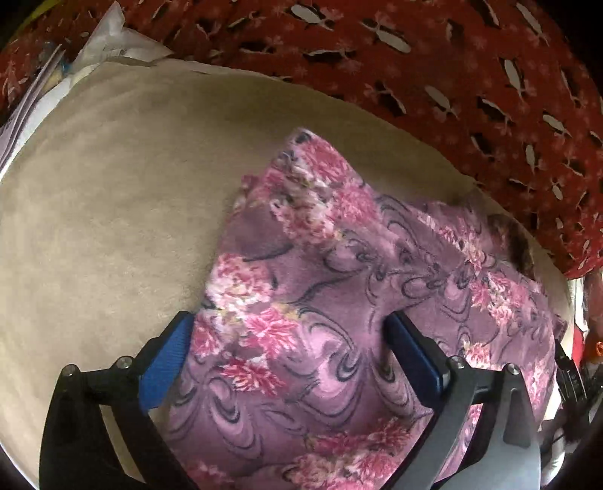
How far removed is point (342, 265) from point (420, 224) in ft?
0.177

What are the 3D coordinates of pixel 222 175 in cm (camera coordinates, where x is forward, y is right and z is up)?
(11.8, -3.7, 3.8)

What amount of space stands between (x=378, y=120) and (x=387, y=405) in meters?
0.190

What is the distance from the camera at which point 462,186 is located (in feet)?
0.512

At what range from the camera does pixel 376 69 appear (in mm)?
163

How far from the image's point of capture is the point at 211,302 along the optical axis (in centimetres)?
8.4

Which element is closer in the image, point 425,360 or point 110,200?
point 425,360

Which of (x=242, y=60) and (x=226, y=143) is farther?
(x=242, y=60)

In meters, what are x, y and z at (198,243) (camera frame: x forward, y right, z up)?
(0.105, -0.044, 0.001)

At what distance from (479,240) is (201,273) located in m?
0.171

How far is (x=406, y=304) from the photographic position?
10.0 centimetres

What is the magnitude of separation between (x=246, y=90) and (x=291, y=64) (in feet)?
0.304

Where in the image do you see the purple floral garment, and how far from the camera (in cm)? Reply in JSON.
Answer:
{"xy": [309, 287], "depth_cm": 9.3}

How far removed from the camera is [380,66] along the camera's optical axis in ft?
0.522

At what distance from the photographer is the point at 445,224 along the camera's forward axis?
0.386 feet

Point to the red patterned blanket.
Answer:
(433,68)

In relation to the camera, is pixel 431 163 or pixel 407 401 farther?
pixel 431 163

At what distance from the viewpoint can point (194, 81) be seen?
5.47 inches

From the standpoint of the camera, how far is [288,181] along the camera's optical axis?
0.292 ft
